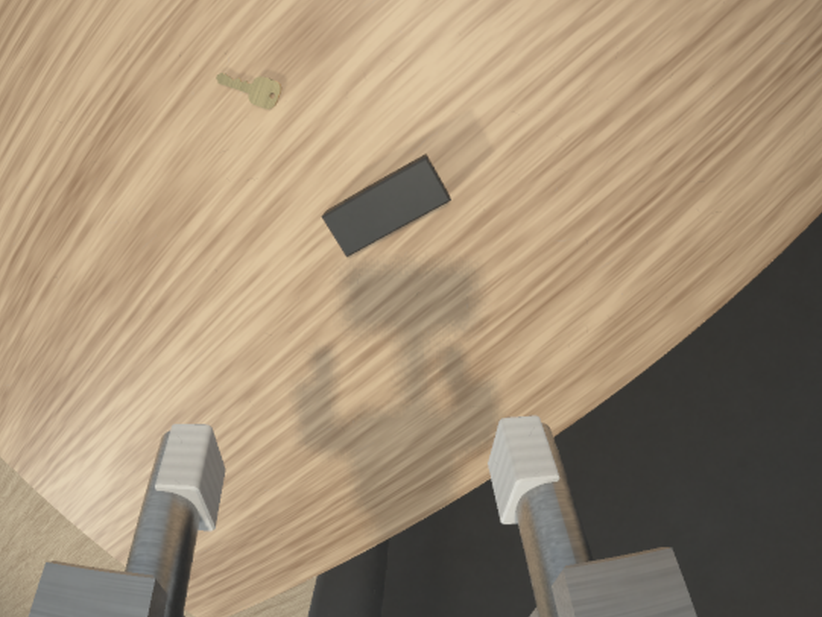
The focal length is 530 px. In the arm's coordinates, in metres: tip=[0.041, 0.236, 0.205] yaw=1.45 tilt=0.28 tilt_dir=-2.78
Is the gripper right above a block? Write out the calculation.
Block: at (386, 205)
Where the gripper would land: (400, 210)
Error right in the picture ≈ -0.009 m
Error up in the picture ≈ 0.002 m
Picture right, in the arm's axes = (cos(yaw), sin(yaw)) = (cos(1.45), sin(1.45)) = (0.121, 0.993)
Picture up, in the arm's axes = (-sin(yaw), cos(yaw)) = (-0.993, 0.121)
Move = error right · picture right + error up · picture up = -0.009 · (0.121, 0.993) + 0.002 · (-0.993, 0.121) = (-0.003, -0.009) m
New position = tip + move = (0.041, 0.236) + (-0.003, -0.009) = (0.038, 0.227) m
Length of the move = √((-0.003)² + (-0.009)²) = 0.009 m
Lined up (within 0.02 m)? 0.009 < 0.02, so yes
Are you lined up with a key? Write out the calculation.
Key: at (254, 90)
Where the gripper would land: (400, 210)
Error right in the picture ≈ -0.098 m
Error up in the picture ≈ 0.079 m
Picture right, in the arm's axes = (cos(yaw), sin(yaw)) = (cos(1.45), sin(1.45)) = (0.121, 0.993)
Picture up, in the arm's axes = (-sin(yaw), cos(yaw)) = (-0.993, 0.121)
Move = error right · picture right + error up · picture up = -0.098 · (0.121, 0.993) + 0.079 · (-0.993, 0.121) = (-0.090, -0.088) m
New position = tip + move = (0.041, 0.236) + (-0.090, -0.088) = (-0.049, 0.148) m
Length of the move = √((-0.090)² + (-0.088)²) = 0.126 m
Lined up (within 0.02 m)? 0.126 ≥ 0.02, so no
